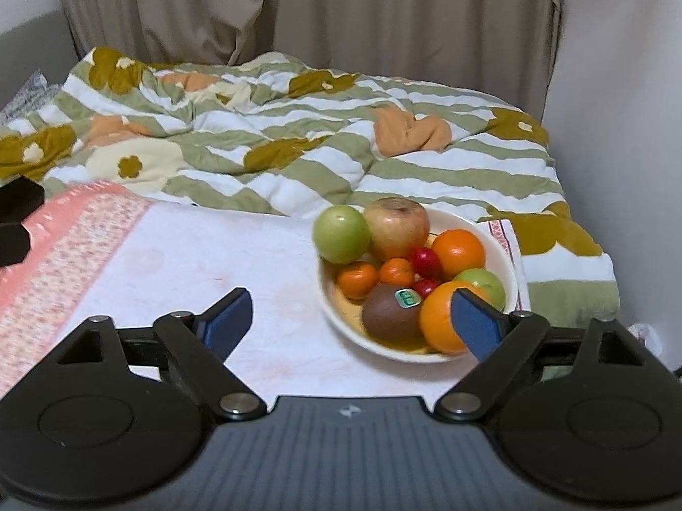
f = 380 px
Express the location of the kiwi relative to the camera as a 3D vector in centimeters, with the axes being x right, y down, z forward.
[3.4, 9.3, 30.2]

